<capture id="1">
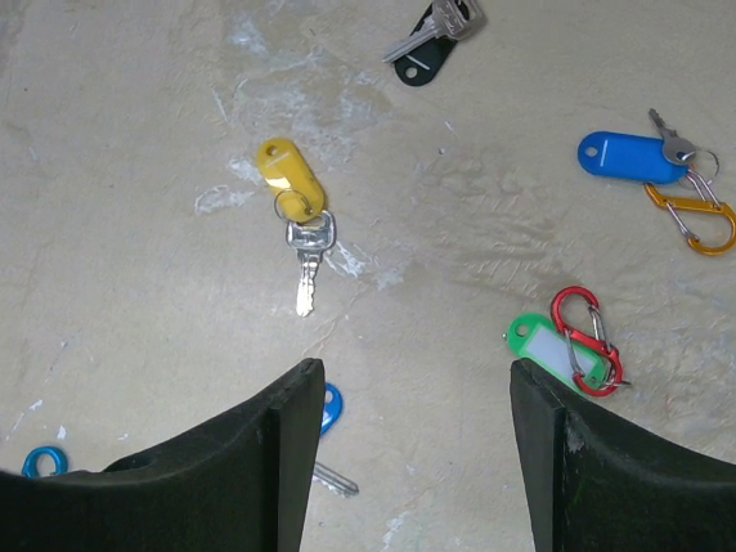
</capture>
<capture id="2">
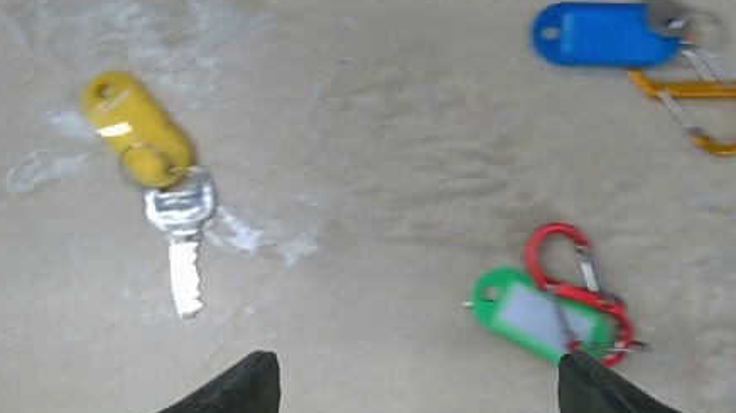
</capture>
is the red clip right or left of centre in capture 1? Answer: right
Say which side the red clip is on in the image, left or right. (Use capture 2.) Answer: right
